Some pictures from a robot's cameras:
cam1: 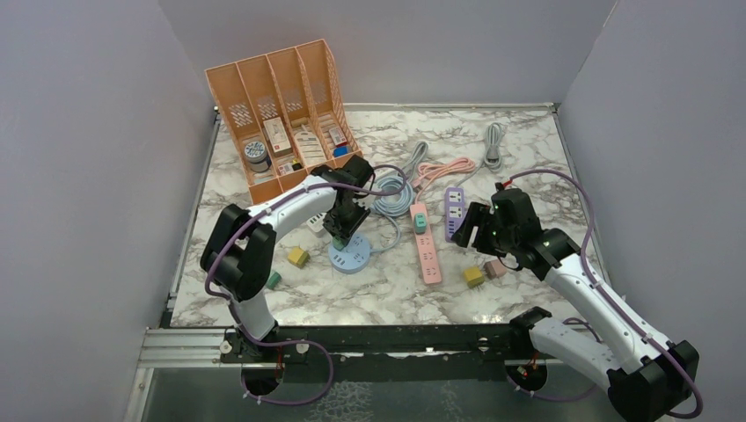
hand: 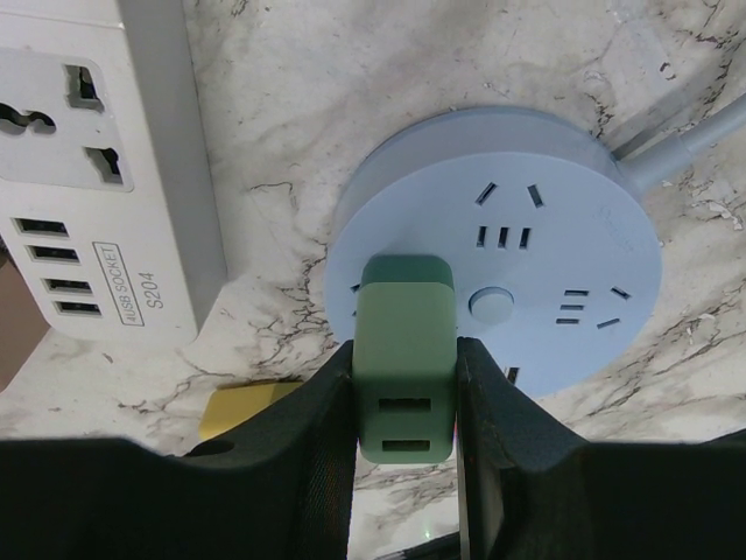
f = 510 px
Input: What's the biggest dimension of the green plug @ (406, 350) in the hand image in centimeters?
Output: 5.7cm.
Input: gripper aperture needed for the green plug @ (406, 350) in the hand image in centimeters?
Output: 2.5cm.
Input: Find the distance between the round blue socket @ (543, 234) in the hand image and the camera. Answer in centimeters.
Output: 14.5cm.
